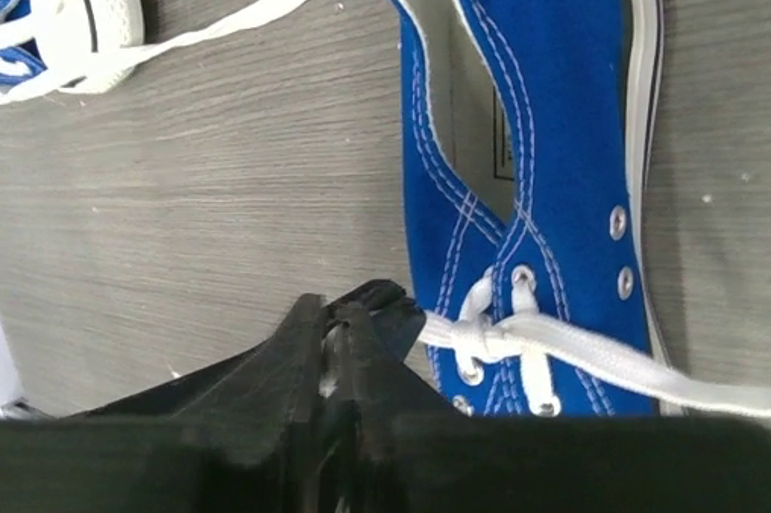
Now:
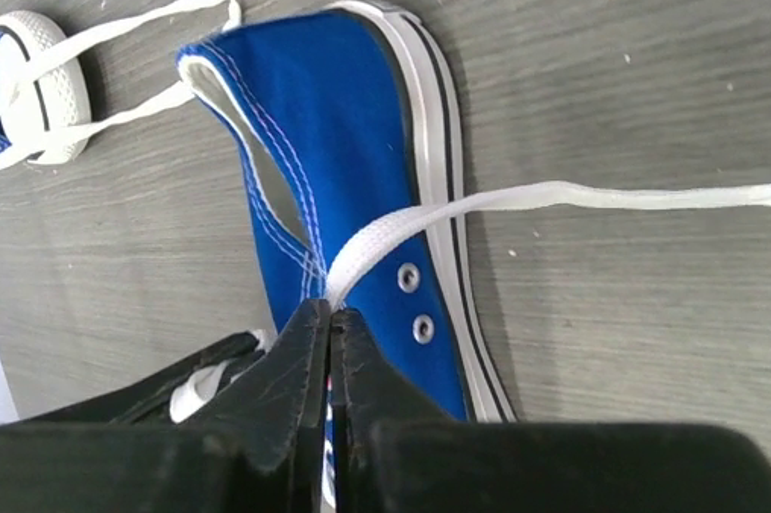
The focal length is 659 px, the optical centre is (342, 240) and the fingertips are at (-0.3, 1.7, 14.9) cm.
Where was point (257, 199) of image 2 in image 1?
[422, 127]
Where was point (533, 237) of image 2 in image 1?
[741, 181]
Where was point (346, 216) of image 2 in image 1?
[565, 147]
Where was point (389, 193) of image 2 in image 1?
[606, 122]
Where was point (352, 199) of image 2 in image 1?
[573, 127]
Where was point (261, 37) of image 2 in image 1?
out of view
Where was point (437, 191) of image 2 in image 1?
[639, 124]
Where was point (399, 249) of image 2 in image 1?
[612, 189]
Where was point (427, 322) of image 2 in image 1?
[628, 275]
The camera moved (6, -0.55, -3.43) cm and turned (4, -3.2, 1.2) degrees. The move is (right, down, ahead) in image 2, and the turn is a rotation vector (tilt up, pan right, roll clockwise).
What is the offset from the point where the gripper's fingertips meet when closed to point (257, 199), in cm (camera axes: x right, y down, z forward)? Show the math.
Same point in image 1: (422, 127)
Lens distortion: small
With the camera's turn undone = (422, 127) rotated by (-4, 3.2, -1.2) degrees = (457, 171)
Parallax in x = 457 − 257 = 200 px
Pixels from centre = 457 − 342 = 115 px
Depth = (focal length × move right − pixels from centre × move ahead) / parallax = (659 × 6 − 115 × (-3.43)) / 200 = (3954 − (-394.45)) / 200 = 4348.45 / 200 = 21.7 cm
Right of the camera = (x − centre x) × depth / focal length = (257 − 342) × 21.7 / 659 = -2.8 cm
Down from the camera = (y − centre y) × depth / focal length = (199 − 240) × 21.7 / 659 = -1.4 cm
From the fingertips = (right, down, depth) − fingertips = (-2.8, -1.4, 21.7) − (-0.3, 1.7, 14.9) = (-2.5, -3.1, 6.8) cm
Between the fingers? no
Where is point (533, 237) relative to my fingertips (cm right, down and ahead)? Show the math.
Same point in image 1: (741, 181)
Lens distortion: small
With the camera's turn undone = (741, 181) rotated by (-4, 3.2, -1.2) degrees = (790, 217)
Parallax in x = 790 − 533 = 257 px
Pixels from centre = 790 − 342 = 448 px
Depth = (focal length × move right − pixels from centre × move ahead) / parallax = (659 × 6 − 448 × (-3.43)) / 257 = (3954 − (-1536.64)) / 257 = 5490.64 / 257 = 21.4 cm
Right of the camera = (x − centre x) × depth / focal length = (533 − 342) × 21.4 / 659 = 6.2 cm
Down from the camera = (y − centre y) × depth / focal length = (237 − 240) × 21.4 / 659 = -0.1 cm
From the fingertips = (right, down, depth) − fingertips = (6.2, -0.1, 21.4) − (-0.3, 1.7, 14.9) = (6.5, -1.8, 6.5) cm
Between the fingers? no
